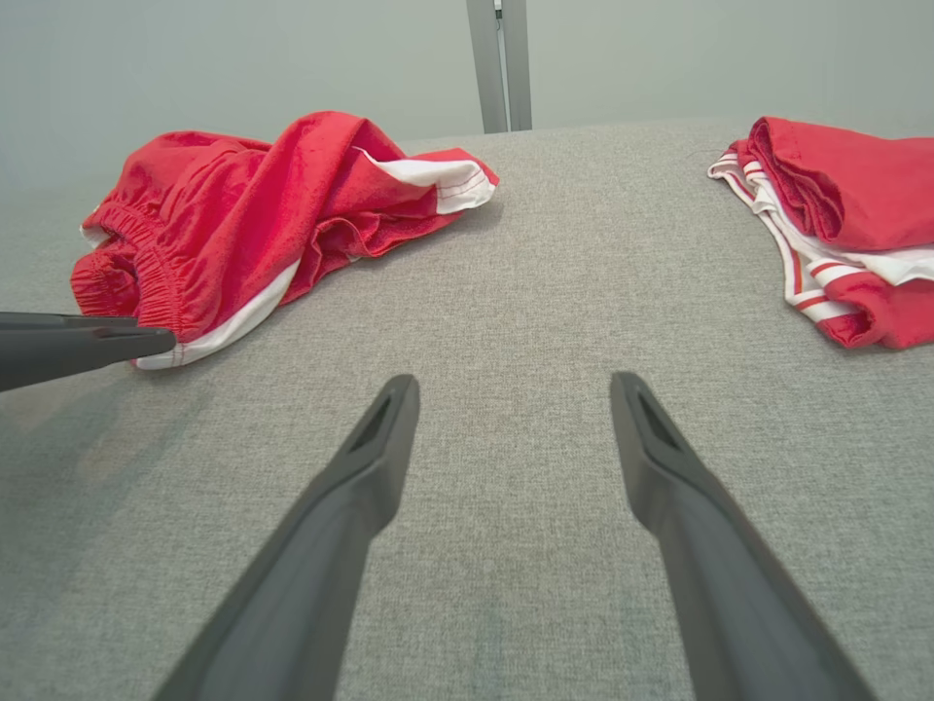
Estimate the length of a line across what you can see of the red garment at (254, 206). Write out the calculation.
True size ≈ 19.3 cm
Edges: (78, 303), (384, 136)
Size in pixels = sqrt((384 - 78)^2 + (303 - 136)^2) = 349 px
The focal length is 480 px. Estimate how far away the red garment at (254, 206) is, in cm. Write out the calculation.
Distance from the camera = focal length * true size / size in pixels = 480 * 19.3 / 349 = 26.5 cm
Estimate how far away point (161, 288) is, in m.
0.24
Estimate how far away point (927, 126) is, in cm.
37.5
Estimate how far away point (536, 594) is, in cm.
16.8
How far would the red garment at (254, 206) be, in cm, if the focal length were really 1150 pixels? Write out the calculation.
Distance from the camera = focal length * true size / size in pixels = 1150 * 19.3 / 349 = 63.6 cm
